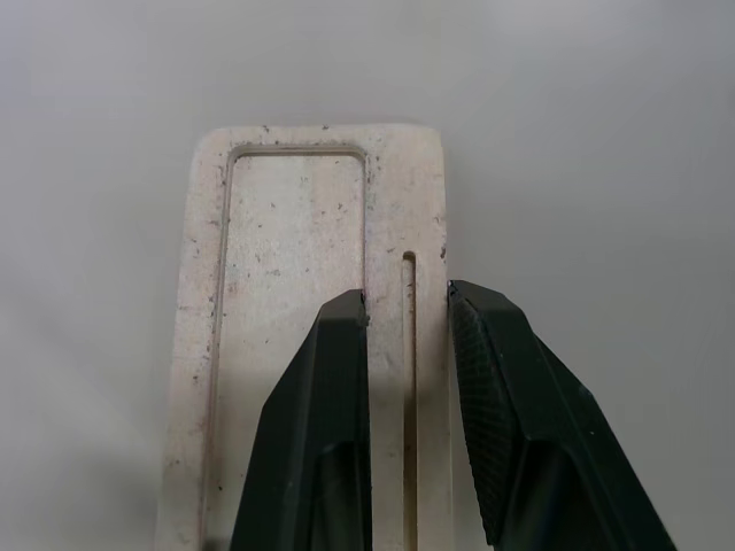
Tell me the distance from the viewpoint to pixel (275,167). Reply in plain English.
The camera is 10.8 cm from pixel (275,167).

What depth would a depth sensor at the camera report for pixel (438,370)? Reply in plain English.
Looks like 9.3 cm.

What distance is pixel (372,180) from the camera at? Reply in plain English.
Its depth is about 10.5 cm.

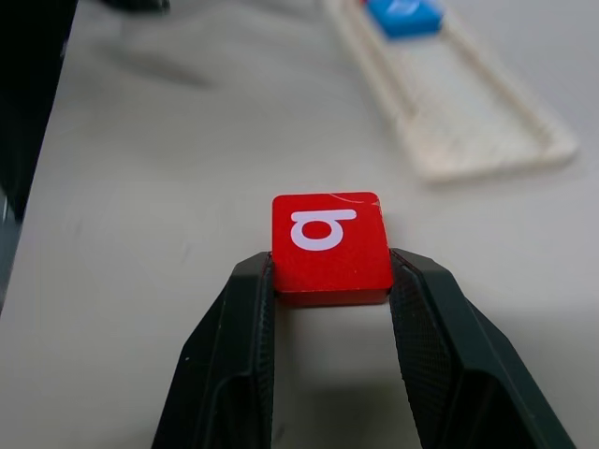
Tell me the distance from the viewpoint to pixel (385,222). Reply in plain English.
The camera is 11.5 cm from pixel (385,222).

What depth would a depth sensor at the camera report for pixel (303,229)? Reply in plain English.
Looks like 9.8 cm.

What distance is pixel (365,352) from the camera at? Reply in plain English.
Its depth is about 9.2 cm.

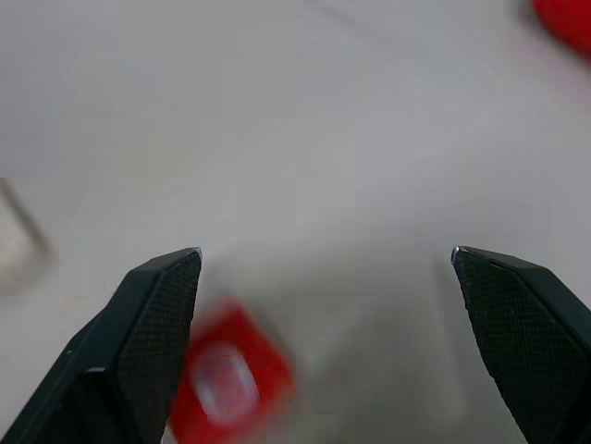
Tell me the distance from the viewpoint to pixel (32,242). Reply in plain English.
The camera is 11.3 cm from pixel (32,242).

What depth would a depth sensor at the camera report for pixel (277,364)? Reply in plain English.
Looks like 9.2 cm.

What distance is pixel (414,309) from the camera at? Reply in plain English.
Its depth is about 10.1 cm.

